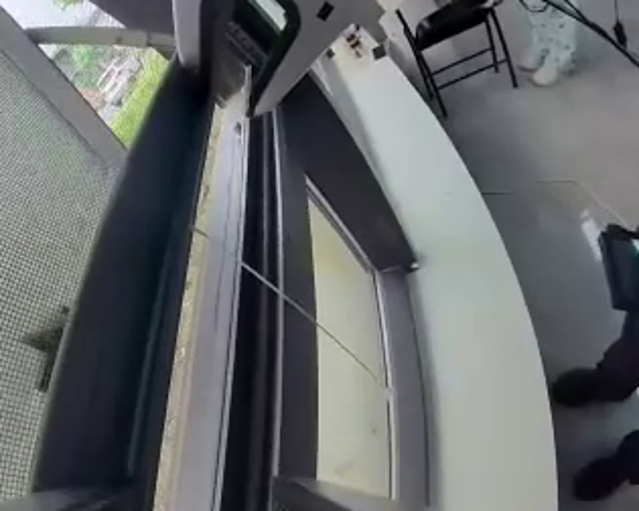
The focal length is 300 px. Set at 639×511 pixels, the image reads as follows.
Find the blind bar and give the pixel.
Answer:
(315, 319)

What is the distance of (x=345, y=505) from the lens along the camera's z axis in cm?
6.2

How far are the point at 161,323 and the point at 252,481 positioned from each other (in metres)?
0.109

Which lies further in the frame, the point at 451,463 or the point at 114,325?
the point at 451,463

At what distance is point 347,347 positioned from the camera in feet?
2.422

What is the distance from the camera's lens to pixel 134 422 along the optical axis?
77 millimetres

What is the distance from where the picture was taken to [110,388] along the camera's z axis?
0.247 feet

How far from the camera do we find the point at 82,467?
57 millimetres

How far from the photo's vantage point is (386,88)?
5.168 ft

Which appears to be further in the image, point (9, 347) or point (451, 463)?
point (451, 463)

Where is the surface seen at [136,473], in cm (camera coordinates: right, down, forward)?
(-5.4, 6.8, 6.8)

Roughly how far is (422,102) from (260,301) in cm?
147.9

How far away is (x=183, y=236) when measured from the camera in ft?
0.395

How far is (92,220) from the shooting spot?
1.390 ft

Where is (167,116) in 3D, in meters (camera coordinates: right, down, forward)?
(-0.071, -0.075, 0.143)

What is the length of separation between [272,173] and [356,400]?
2.104 ft

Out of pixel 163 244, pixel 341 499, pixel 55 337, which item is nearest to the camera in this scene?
pixel 341 499
